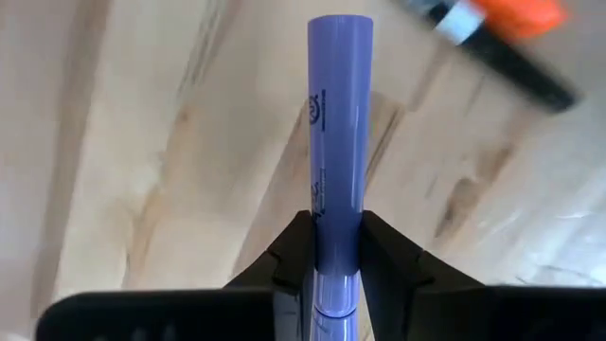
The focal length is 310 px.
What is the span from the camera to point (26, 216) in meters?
0.152

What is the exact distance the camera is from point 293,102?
126 mm

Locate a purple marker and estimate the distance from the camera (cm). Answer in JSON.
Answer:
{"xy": [338, 113], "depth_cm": 7.9}

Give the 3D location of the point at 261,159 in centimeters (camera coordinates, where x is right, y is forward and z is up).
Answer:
(-1.9, 13.4, 0.5)

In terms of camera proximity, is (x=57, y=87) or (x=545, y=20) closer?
(x=545, y=20)

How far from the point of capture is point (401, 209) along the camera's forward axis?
0.443 feet

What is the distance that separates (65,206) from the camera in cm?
14.8

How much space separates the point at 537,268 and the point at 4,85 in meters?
0.251

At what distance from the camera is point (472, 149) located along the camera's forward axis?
0.411ft

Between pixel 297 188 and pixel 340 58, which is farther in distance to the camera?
pixel 297 188

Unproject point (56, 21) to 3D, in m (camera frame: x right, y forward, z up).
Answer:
(-0.102, 0.125, 0.062)

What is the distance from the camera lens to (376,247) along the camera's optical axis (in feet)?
0.257

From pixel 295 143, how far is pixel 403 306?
82 millimetres

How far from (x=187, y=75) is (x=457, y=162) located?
11.8 cm

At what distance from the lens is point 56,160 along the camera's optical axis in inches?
5.59

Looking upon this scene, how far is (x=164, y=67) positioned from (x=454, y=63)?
0.382 feet

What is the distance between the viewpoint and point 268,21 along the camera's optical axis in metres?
0.118

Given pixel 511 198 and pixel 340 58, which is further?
pixel 511 198
